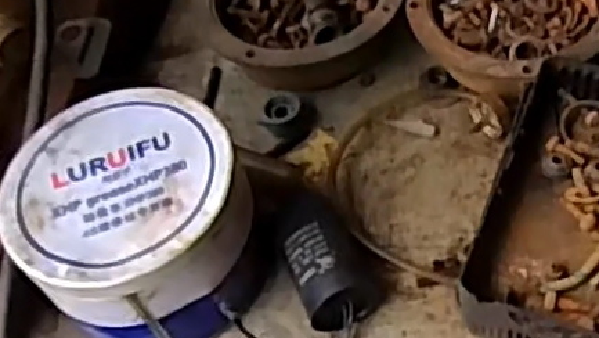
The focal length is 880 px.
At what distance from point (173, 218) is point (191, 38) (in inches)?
9.16

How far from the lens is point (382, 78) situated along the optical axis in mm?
636

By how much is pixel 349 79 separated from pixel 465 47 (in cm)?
9.2

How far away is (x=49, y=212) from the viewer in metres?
0.497

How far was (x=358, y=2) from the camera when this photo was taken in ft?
2.092

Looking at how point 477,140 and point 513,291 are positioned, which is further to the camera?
point 477,140

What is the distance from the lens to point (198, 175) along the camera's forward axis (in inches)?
19.47

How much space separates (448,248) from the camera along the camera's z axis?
54.0 centimetres

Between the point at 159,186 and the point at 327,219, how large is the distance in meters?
0.099

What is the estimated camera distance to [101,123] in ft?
1.720

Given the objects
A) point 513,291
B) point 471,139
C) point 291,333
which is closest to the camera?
point 513,291

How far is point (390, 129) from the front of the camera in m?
0.606

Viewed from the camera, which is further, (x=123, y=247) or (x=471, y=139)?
(x=471, y=139)

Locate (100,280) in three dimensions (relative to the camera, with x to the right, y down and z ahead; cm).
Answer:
(-9.6, 5.4, 46.9)

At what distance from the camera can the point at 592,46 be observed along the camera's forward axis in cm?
55.6

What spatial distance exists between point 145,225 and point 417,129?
20.6cm

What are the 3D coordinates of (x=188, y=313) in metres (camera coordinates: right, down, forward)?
(-0.059, 0.079, 0.514)

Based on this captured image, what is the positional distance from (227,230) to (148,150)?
64 millimetres

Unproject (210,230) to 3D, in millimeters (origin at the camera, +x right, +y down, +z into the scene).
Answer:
(-45, 31, 481)

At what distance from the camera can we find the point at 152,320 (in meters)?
0.502

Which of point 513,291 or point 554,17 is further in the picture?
point 554,17

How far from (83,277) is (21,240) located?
0.043 metres

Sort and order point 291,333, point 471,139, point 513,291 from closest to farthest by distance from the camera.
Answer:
point 513,291, point 291,333, point 471,139
